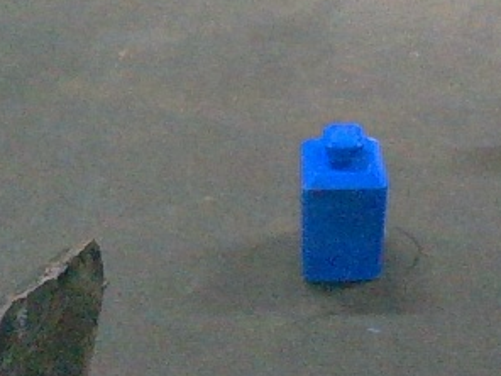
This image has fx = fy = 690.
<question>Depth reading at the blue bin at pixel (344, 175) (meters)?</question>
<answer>0.369 metres.</answer>
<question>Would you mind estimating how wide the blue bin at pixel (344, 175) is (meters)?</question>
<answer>0.045 metres.</answer>
